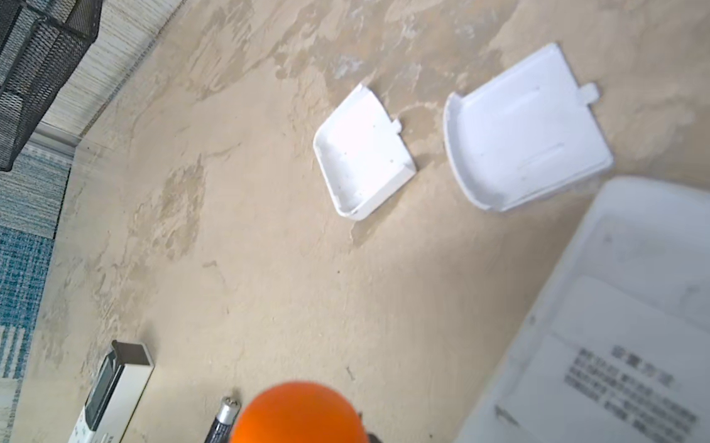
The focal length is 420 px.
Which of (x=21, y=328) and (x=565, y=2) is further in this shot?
(x=21, y=328)

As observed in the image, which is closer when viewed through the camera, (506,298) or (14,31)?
(506,298)

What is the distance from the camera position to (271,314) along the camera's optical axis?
0.717 ft

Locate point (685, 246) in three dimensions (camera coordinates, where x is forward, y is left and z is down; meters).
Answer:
(0.109, -0.074, 0.005)

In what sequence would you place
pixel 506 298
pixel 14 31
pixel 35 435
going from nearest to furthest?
pixel 506 298, pixel 35 435, pixel 14 31

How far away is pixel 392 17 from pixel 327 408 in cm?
19.9

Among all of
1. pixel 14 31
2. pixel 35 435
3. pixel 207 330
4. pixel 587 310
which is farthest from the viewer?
pixel 14 31

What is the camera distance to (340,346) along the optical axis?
184mm

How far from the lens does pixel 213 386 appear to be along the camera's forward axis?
0.23 metres

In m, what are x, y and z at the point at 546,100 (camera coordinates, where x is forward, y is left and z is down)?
(0.154, -0.063, -0.038)

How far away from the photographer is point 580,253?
0.400 ft

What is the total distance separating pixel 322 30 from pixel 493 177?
15.4 cm

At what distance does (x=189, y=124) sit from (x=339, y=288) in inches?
9.31

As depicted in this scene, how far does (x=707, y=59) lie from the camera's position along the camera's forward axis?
13.2 centimetres

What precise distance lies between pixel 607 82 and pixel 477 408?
103 mm

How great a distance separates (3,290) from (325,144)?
643 mm

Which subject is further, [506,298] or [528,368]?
[506,298]

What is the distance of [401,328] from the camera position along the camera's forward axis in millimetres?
168

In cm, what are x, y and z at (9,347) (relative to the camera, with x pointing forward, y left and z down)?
(56.0, 51.1, 17.6)

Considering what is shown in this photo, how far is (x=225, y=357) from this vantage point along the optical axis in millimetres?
234

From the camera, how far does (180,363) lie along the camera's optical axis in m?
0.26

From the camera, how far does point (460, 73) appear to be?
0.601 feet

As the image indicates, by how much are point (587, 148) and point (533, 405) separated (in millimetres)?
74
